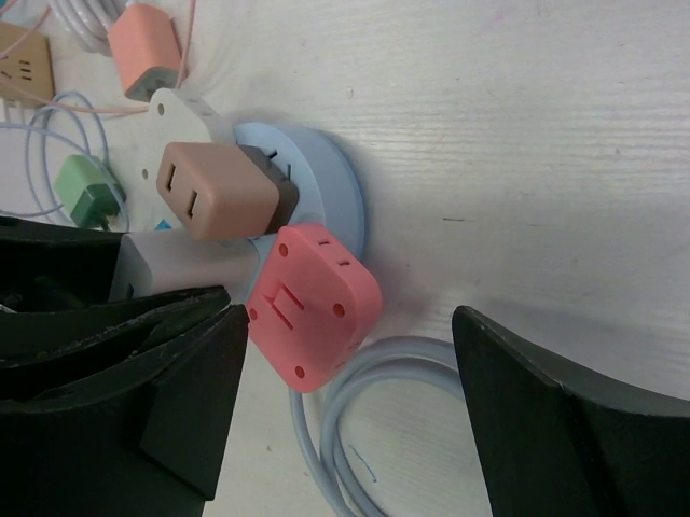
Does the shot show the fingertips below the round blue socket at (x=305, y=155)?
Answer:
yes
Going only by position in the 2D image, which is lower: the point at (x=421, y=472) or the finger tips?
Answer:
the point at (x=421, y=472)
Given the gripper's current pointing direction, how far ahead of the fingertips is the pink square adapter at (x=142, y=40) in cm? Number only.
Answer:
18.6
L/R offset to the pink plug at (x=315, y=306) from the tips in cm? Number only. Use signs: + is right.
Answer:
-1.4
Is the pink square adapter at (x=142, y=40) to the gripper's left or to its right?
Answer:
left
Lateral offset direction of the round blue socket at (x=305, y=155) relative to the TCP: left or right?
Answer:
left
